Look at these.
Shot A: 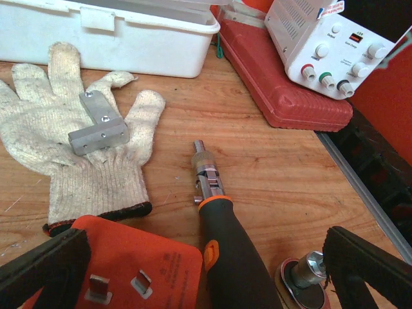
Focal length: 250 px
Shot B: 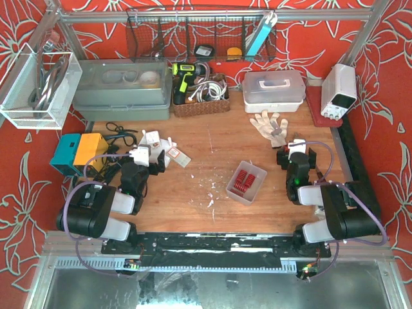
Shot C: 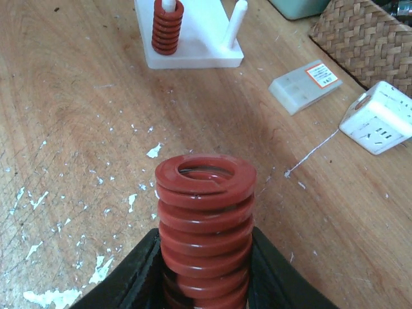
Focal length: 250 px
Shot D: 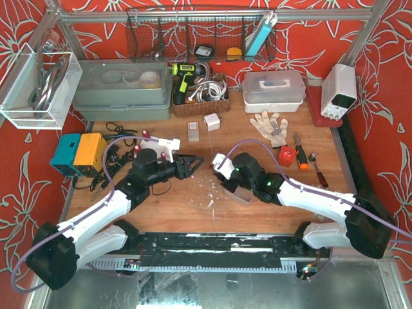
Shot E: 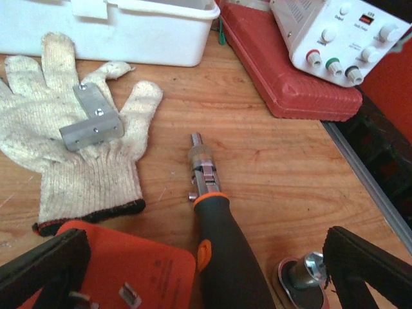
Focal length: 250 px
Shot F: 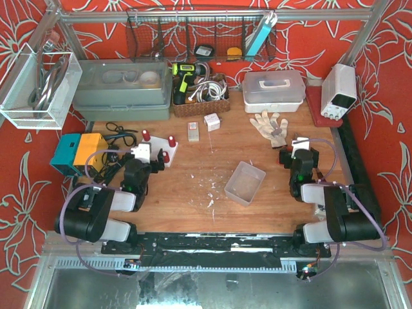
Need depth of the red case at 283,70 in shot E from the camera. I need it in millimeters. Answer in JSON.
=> {"value_mm": 277}
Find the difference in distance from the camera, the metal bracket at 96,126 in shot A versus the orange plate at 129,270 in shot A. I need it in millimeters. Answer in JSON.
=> {"value_mm": 104}
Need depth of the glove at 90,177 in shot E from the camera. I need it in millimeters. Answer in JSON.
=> {"value_mm": 180}
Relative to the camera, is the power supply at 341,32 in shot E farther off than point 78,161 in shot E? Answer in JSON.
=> {"value": true}
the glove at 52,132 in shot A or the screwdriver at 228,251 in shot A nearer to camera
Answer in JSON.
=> {"value": "screwdriver"}
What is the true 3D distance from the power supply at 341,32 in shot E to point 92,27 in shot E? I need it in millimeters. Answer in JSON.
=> {"value_mm": 250}
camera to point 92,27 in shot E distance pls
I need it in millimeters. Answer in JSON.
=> {"value_mm": 251}
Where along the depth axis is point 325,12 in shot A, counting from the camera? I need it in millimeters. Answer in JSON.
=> {"value_mm": 244}
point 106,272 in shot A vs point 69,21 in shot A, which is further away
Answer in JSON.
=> {"value": "point 69,21 in shot A"}
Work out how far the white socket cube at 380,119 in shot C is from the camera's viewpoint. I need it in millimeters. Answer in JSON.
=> {"value_mm": 271}
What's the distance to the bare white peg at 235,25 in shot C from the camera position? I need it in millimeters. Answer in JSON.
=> {"value_mm": 283}
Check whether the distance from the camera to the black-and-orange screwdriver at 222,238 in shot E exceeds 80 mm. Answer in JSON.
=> {"value": true}
